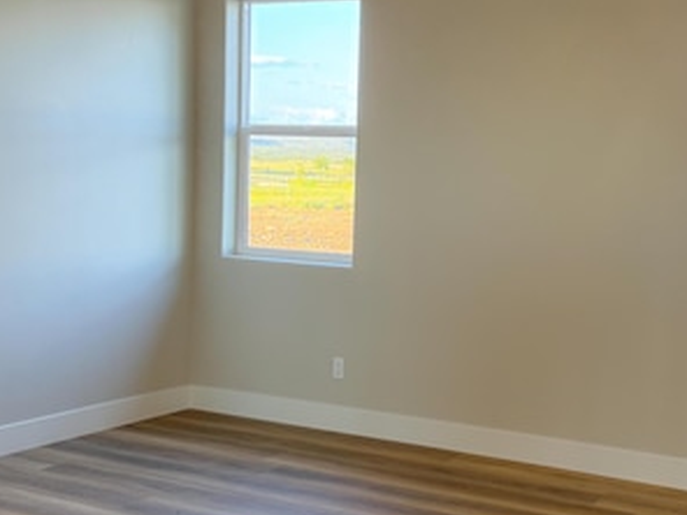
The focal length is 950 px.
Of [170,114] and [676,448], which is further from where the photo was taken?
[170,114]

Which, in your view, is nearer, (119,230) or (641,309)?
(641,309)

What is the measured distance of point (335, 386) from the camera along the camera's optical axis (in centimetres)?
533

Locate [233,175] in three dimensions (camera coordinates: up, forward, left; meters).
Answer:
(0.49, 5.75, 0.64)

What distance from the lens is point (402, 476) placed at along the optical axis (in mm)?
4486

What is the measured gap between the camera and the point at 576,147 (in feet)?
14.7

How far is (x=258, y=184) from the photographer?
571 cm

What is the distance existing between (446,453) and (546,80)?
1963 mm

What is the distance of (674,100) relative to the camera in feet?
13.8

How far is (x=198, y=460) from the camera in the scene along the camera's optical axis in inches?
188

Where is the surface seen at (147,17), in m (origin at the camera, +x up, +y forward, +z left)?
(1.32, 5.41, 1.06)

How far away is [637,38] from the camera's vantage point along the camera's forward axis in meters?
4.28

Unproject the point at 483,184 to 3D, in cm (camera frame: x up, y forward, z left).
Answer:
(37, 476, -71)

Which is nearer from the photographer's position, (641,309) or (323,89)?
(641,309)

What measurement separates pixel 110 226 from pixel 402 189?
1591 millimetres

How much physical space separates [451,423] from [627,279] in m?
1.23

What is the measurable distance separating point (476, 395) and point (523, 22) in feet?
6.24

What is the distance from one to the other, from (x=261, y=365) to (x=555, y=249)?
194cm

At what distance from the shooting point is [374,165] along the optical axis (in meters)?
5.11

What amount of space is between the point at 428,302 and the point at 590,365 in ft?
3.05

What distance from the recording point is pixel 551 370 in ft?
15.2
